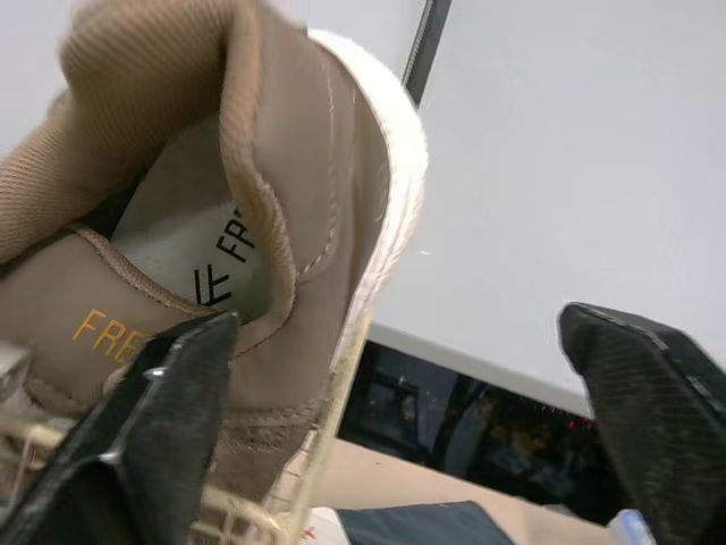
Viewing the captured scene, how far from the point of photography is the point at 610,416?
82 millimetres

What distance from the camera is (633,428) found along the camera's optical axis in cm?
7.4

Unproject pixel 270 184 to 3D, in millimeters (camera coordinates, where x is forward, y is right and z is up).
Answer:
(80, -17, 16)

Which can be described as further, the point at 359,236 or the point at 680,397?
the point at 359,236

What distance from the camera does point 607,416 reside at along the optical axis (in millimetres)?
84

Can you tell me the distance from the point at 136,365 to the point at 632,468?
0.276 ft

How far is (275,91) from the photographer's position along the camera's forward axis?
3.02 inches

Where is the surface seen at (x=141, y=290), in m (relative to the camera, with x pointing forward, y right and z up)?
(0.114, -0.057, -0.004)

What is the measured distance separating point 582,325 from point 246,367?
76 millimetres

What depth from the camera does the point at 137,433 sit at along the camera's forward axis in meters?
0.060

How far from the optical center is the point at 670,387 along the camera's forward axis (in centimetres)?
6.6

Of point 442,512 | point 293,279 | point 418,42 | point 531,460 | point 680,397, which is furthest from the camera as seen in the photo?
point 531,460

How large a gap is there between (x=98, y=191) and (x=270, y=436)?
0.075m

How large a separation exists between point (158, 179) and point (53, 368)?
5.3 centimetres

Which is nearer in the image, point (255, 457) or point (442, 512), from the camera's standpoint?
point (255, 457)

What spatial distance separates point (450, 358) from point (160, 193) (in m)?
0.579

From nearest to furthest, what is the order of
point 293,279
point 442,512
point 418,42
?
point 293,279
point 442,512
point 418,42

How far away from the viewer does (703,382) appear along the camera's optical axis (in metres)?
0.063

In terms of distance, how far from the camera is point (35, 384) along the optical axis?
10.6 centimetres

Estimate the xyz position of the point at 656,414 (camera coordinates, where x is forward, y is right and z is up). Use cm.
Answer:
(6.9, 4.6, -2.2)

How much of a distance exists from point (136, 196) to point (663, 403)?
12.5 centimetres

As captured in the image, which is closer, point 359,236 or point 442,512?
point 359,236

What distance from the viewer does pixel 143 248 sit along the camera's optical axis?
0.123 meters
